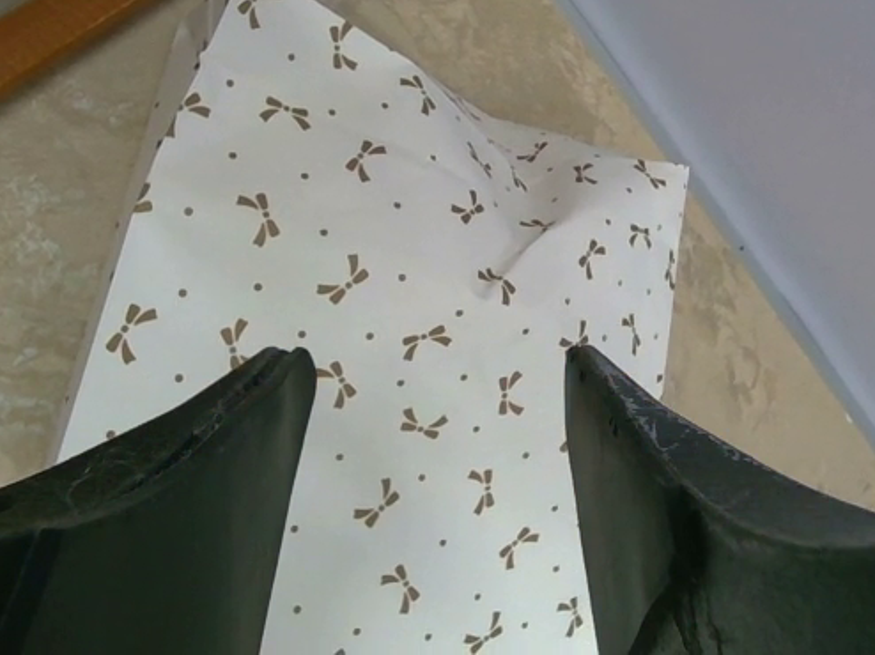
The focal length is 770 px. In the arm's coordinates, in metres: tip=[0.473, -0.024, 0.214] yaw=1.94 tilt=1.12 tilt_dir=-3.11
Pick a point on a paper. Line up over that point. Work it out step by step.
Paper: pixel (379, 229)
Where the gripper would land: (170, 363)
Offset right in the image ~ 0.042 m
Offset up in the image ~ 0.046 m
Image right, in the arm's axes = (cos(yaw), sin(yaw)) = (cos(1.94), sin(1.94)) = (-0.361, 0.933)
Image up, in the arm's axes = (-sin(yaw), cos(yaw)) = (-0.933, -0.361)
Move = offset right * image right + offset up * image up = 0.042 * (-0.361, 0.933) + 0.046 * (-0.933, -0.361) = (-0.058, 0.023) m
Target = tip + move = (0.473, -0.024) + (-0.058, 0.023) = (0.415, -0.001) m
Length of the move = sqrt((-0.058)**2 + 0.023**2) = 0.062 m
Already lined up (within 0.02 m)? 0.062 >= 0.02, so no
